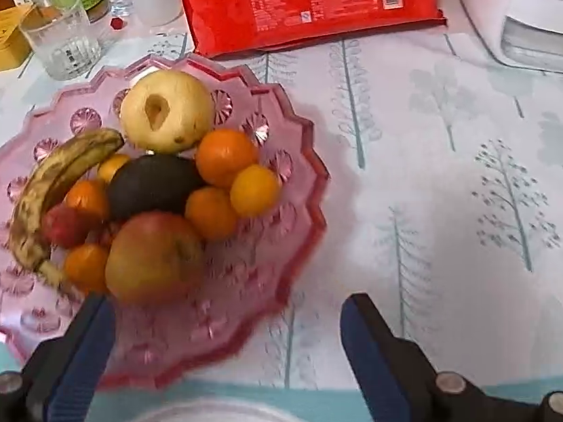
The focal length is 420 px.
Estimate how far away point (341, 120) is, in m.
0.372
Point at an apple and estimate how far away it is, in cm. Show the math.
Position in the image: (167, 111)
Endpoints: (120, 111), (213, 111)
Apparent size = 213 - 120 = 93 px
Actual size ≈ 7.3 cm
Distance from the camera = focal length × actual size / apparent size = 420 × 7.3 / 93 = 33.0 cm
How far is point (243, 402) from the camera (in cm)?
25.4
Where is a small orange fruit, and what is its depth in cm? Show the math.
Position in the image: (209, 211)
Endpoints: (200, 189), (221, 240)
Apparent size = √((221 - 200)² + (240 - 189)²) = 55 px
Actual size ≈ 3.9 cm
Distance from the camera = focal length × actual size / apparent size = 420 × 3.9 / 55 = 29.8 cm
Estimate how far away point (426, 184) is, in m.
0.320
